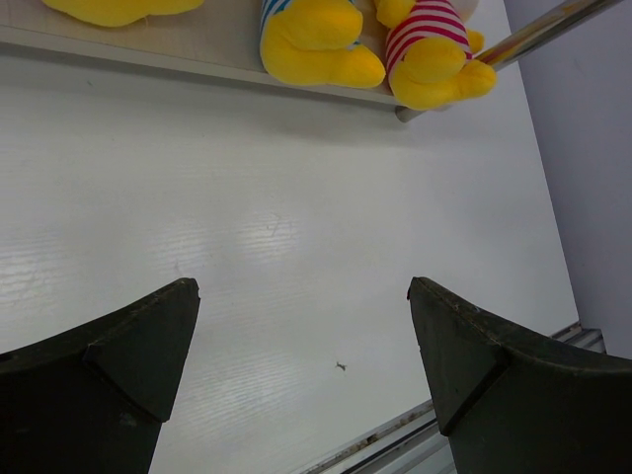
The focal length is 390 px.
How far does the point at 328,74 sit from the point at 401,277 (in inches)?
9.65

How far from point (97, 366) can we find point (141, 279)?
8.87 inches

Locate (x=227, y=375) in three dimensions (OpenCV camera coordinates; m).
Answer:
(-0.075, 0.109, 0.315)

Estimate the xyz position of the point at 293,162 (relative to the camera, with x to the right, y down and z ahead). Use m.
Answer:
(-0.025, -0.081, 0.390)

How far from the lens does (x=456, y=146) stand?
560 mm

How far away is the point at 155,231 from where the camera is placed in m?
0.302

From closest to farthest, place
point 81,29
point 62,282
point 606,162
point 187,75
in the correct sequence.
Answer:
point 81,29 < point 62,282 < point 187,75 < point 606,162

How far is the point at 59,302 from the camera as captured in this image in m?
0.259

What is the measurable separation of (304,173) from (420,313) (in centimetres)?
27.9

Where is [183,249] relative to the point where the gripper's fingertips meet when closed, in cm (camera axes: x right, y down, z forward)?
(-10.4, -1.1, 16.3)

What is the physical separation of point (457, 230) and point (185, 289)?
18.00 inches

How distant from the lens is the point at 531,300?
602 millimetres

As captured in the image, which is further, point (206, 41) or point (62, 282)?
point (206, 41)

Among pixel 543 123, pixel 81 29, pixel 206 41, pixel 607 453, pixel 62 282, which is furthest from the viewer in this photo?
pixel 543 123

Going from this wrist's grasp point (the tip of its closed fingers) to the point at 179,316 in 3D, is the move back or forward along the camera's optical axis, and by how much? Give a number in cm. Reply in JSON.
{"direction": "back", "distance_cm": 1.9}

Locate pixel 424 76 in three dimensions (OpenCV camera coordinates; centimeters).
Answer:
(9.5, -15.0, 34.8)

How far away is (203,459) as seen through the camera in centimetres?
29.4

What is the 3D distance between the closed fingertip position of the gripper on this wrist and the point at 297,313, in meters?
0.219

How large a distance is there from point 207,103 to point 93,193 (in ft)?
0.422

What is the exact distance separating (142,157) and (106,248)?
78 millimetres

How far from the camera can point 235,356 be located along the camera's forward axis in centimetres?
32.1

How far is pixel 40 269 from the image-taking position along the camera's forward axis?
25.6cm

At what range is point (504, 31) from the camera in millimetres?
711

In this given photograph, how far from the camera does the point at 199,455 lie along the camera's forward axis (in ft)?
0.958

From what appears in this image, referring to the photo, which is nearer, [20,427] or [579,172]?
[20,427]

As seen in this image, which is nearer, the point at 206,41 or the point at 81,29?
the point at 81,29

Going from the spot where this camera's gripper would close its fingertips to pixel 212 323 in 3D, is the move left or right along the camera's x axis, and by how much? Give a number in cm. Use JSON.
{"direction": "left", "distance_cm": 8.1}
